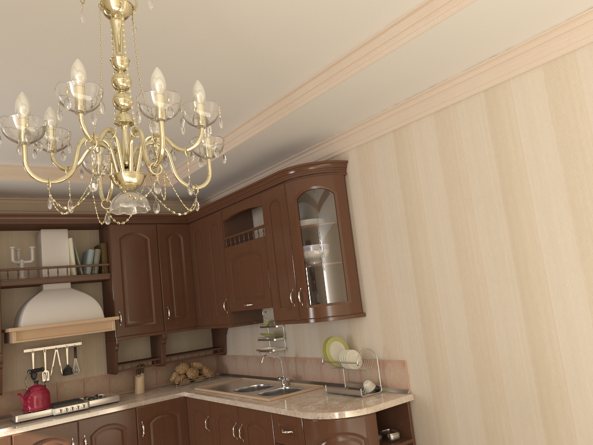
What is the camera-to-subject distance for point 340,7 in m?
2.11

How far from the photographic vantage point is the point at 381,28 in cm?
232

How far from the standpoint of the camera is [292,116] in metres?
3.00

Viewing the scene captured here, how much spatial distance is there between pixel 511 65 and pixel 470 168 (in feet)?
1.74

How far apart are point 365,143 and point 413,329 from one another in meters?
1.19

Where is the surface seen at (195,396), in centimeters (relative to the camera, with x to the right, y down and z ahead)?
(-76, 131, 388)

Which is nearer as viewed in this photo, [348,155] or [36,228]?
[348,155]

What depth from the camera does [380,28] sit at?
90.9 inches

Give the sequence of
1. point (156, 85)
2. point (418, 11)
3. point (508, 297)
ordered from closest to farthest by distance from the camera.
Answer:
point (156, 85) < point (418, 11) < point (508, 297)

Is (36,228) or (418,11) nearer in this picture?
(418,11)

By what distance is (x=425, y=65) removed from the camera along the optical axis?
2.52 m

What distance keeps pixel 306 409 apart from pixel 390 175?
144cm

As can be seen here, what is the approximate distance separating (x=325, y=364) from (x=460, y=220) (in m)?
1.48

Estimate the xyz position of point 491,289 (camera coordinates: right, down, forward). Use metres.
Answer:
(0.98, 0.33, 2.57)

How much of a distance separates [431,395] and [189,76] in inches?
84.6

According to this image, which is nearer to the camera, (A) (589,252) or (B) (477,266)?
(A) (589,252)

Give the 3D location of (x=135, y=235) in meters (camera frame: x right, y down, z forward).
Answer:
(-1.37, 0.11, 4.35)

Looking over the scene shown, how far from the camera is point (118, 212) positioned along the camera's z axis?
1.31 meters

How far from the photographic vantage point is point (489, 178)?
8.45 ft

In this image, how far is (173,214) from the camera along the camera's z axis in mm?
4543

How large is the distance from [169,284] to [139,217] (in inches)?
24.8

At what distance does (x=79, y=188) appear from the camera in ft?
13.2

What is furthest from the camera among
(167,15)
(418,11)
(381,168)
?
(381,168)
